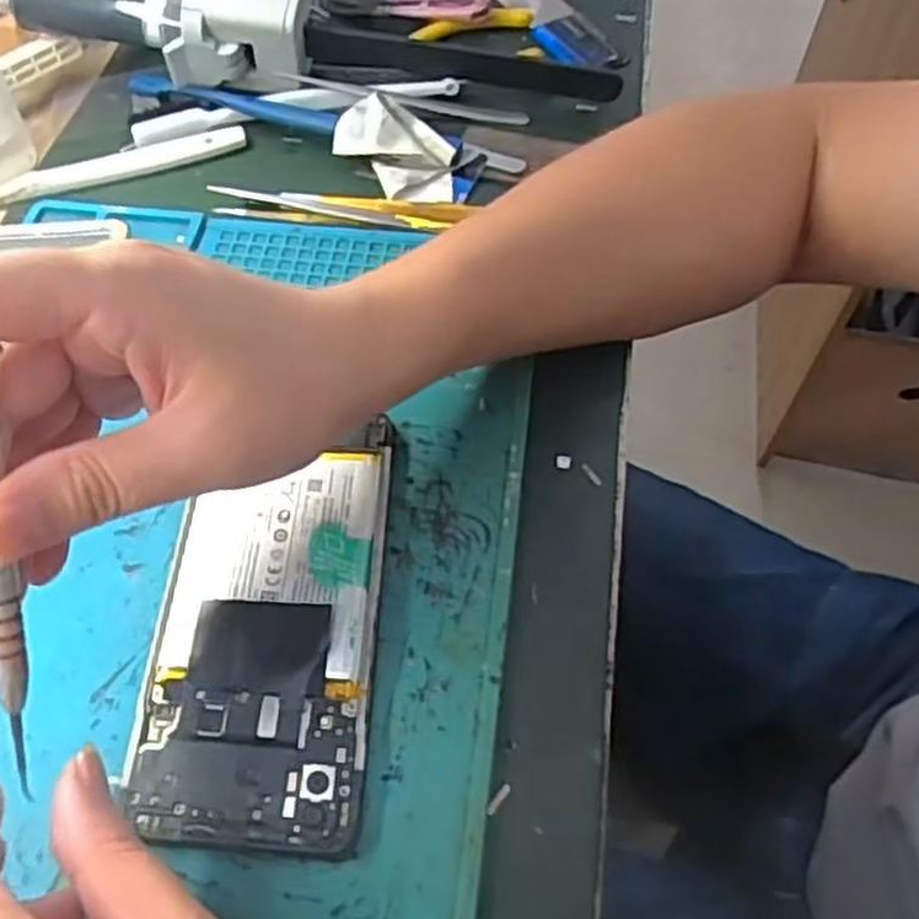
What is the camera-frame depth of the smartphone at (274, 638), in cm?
28.7
